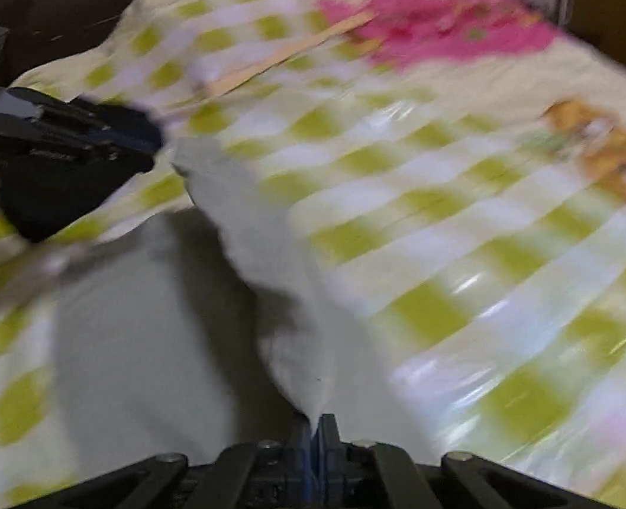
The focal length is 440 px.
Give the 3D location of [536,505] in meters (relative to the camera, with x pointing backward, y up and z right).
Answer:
(-0.063, -0.044, 0.041)

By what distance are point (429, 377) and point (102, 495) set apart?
10.66 inches

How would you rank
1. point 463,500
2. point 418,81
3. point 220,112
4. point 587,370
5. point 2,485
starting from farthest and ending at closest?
point 418,81 > point 220,112 > point 587,370 > point 2,485 > point 463,500

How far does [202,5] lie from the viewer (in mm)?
740

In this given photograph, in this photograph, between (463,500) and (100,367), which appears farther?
(100,367)

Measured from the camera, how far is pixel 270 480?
0.276 feet

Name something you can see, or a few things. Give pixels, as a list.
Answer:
- pants [298,335]

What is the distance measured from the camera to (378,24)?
2.810 ft

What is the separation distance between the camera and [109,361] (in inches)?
12.50

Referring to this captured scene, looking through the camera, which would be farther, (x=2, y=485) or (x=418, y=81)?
(x=418, y=81)

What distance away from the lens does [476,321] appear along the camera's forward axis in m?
0.339

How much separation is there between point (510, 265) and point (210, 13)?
27.25 inches

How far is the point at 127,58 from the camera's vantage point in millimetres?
754

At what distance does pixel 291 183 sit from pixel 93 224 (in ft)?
0.790

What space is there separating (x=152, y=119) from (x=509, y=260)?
1.639 ft

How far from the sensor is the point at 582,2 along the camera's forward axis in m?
1.692

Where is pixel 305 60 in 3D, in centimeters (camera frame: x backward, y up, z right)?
(-75.1, 35.6, -1.4)

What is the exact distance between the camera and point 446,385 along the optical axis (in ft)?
0.976
